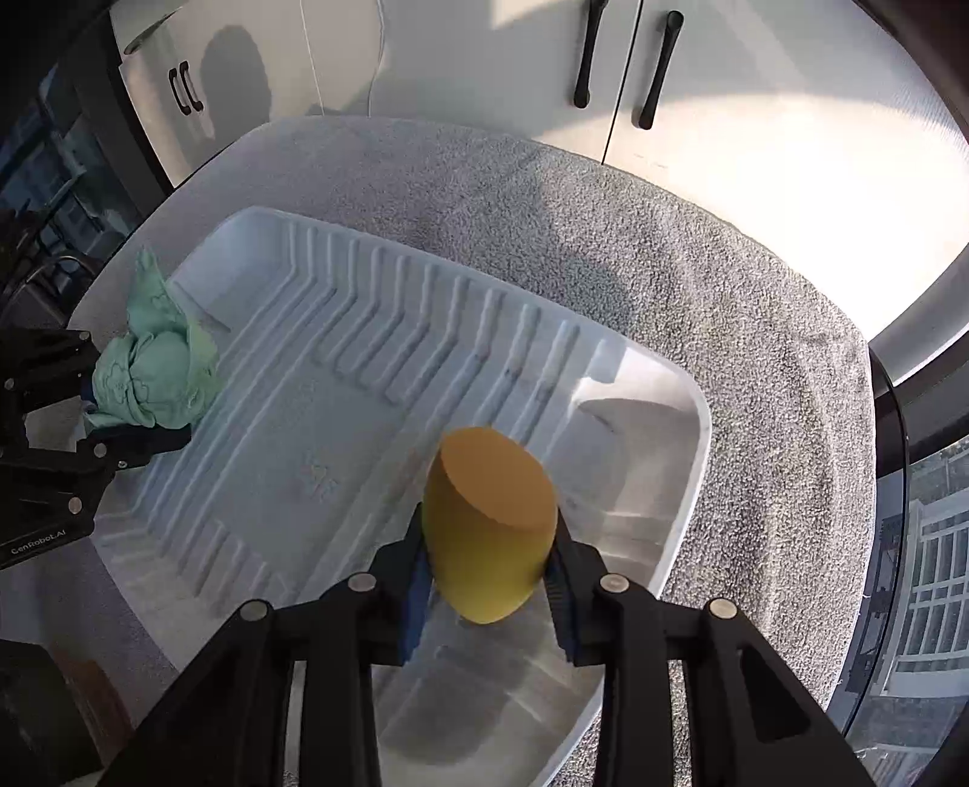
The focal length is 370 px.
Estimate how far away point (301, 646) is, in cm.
6.4
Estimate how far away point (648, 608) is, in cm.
6.7
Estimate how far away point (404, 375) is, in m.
0.155
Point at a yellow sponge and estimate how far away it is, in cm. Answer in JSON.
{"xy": [488, 521], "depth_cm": 8.4}
